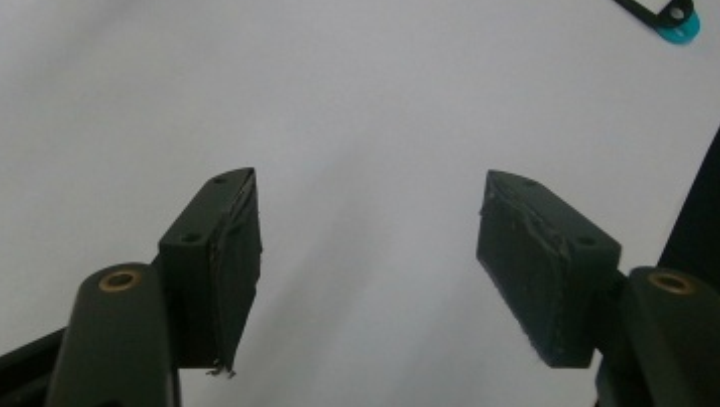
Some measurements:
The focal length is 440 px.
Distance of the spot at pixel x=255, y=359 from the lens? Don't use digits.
Fourteen centimetres.
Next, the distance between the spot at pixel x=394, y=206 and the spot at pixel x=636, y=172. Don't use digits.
Eleven centimetres.
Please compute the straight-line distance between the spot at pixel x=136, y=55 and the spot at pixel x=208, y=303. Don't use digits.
Fourteen centimetres.
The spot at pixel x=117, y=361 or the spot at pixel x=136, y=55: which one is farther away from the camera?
The spot at pixel x=136, y=55.
